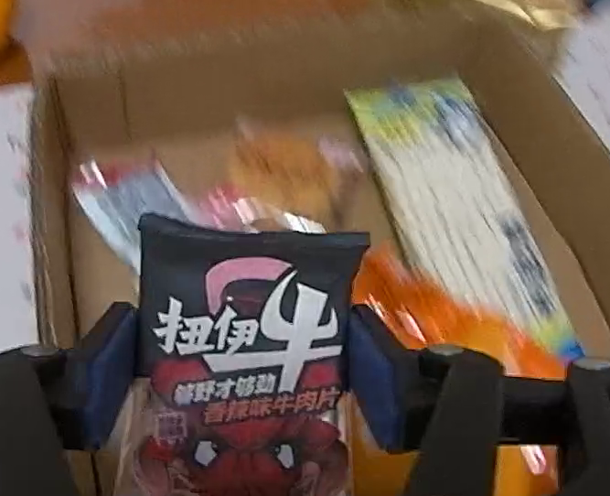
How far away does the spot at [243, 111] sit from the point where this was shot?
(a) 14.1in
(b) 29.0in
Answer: (a) 14.1in
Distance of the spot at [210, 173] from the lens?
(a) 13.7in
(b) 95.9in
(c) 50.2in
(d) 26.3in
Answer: (a) 13.7in
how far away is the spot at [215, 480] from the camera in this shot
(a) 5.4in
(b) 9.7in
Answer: (a) 5.4in
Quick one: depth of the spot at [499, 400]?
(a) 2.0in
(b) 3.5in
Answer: (b) 3.5in
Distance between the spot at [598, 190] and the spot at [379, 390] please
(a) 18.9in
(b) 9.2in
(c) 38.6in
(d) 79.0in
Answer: (b) 9.2in
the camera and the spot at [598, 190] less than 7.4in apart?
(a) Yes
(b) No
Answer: (b) No
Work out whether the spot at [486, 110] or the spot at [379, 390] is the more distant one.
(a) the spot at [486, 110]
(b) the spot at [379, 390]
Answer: (a) the spot at [486, 110]
